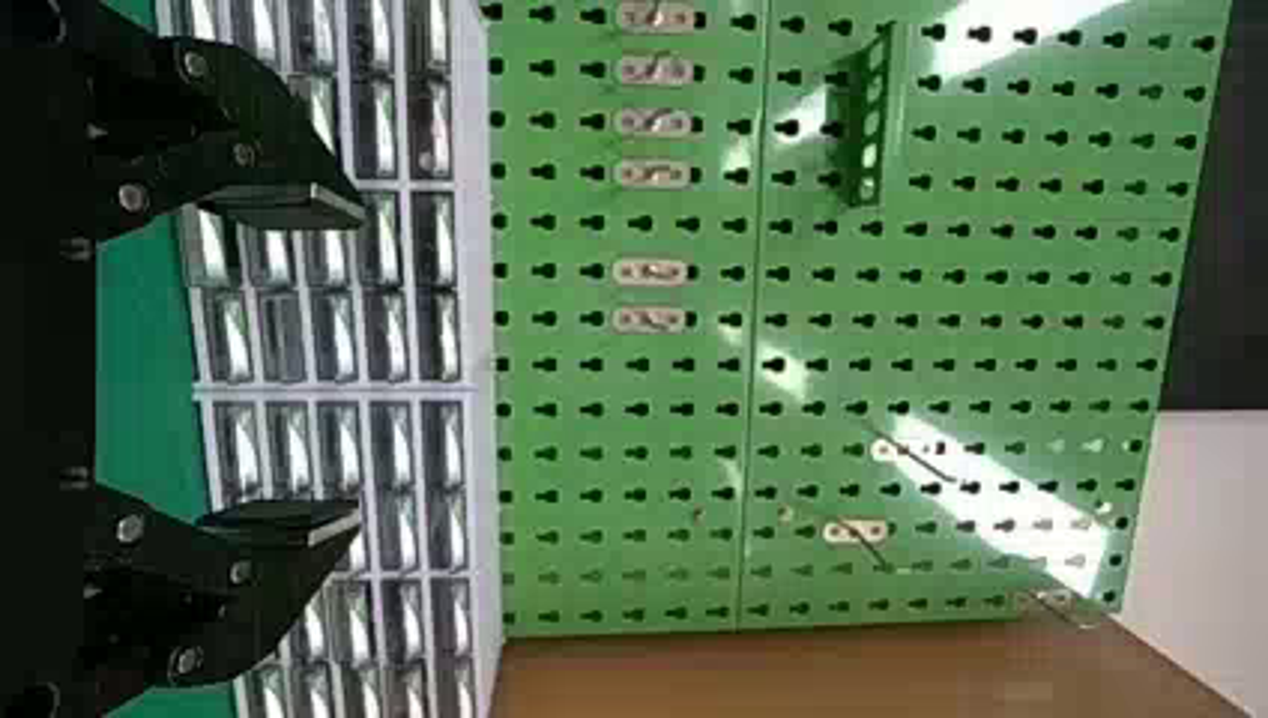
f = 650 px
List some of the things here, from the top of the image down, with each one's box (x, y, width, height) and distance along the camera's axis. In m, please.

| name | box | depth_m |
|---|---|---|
| green pegboard | [484, 0, 745, 634] | 0.736 |
| white light panel | [158, 0, 344, 718] | 0.550 |

